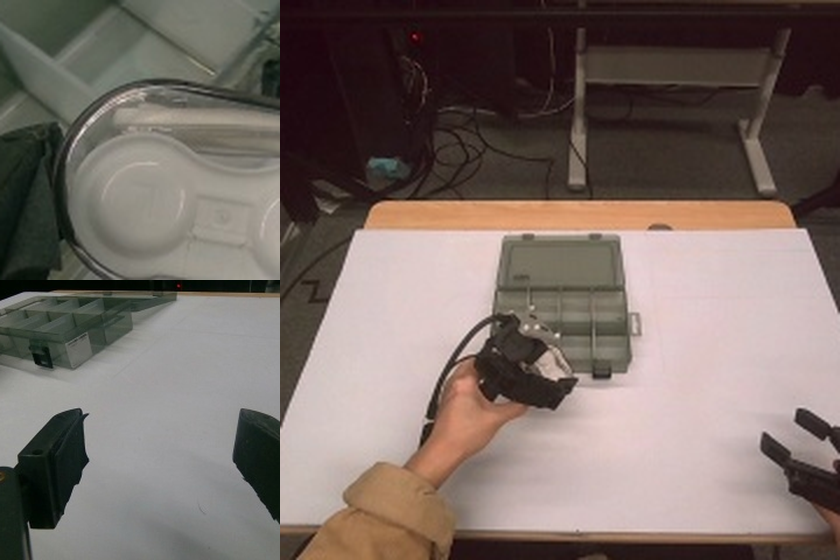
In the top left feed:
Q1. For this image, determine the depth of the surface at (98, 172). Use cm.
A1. Along the camera's viewing axis, the surface at (98, 172) is 8.4 centimetres out.

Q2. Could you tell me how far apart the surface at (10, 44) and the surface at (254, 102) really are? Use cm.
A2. The surface at (254, 102) lies at a distance from the surface at (10, 44) of about 8.6 centimetres.

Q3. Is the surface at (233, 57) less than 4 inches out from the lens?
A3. no

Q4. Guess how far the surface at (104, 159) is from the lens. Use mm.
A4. The surface at (104, 159) has a depth from the camera of 85 millimetres.

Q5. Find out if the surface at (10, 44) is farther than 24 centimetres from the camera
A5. no

